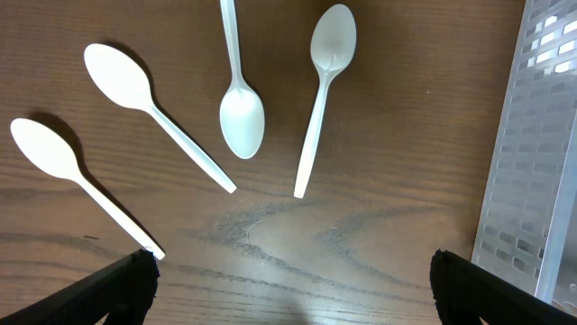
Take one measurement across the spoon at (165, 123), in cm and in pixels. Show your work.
True size ≈ 17.3 cm
Edges: (88, 46), (233, 191)
Size in the image = sqrt((233 - 88)^2 + (191 - 46)^2) = 205 px
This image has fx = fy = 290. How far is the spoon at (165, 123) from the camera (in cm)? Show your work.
Depth = focal length * true size / size in the image = 290 * 17.3 / 205 = 24.5 cm
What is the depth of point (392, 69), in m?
0.250
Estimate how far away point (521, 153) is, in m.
0.215
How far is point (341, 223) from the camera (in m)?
0.258
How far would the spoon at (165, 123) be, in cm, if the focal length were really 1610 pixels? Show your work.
Depth = focal length * true size / size in the image = 1610 * 17.3 / 205 = 135.9 cm
